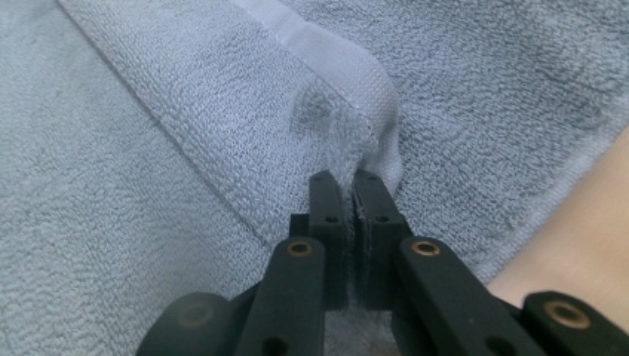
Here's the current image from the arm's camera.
The 3D distance between the point at (568,42) and the point at (524,80) comes to two centimetres.
The point at (568,42) appears at a camera distance of twelve centimetres.
Along the camera's viewing axis, the point at (524,80) is twelve centimetres out.
The point at (447,94) is at a depth of thirteen centimetres.
The 3D distance between the point at (341,175) and the point at (381,52) comes to eight centimetres.
The point at (341,175) sits ten centimetres from the camera.
The distance from the camera to the point at (275,235) comes out to eleven centimetres.
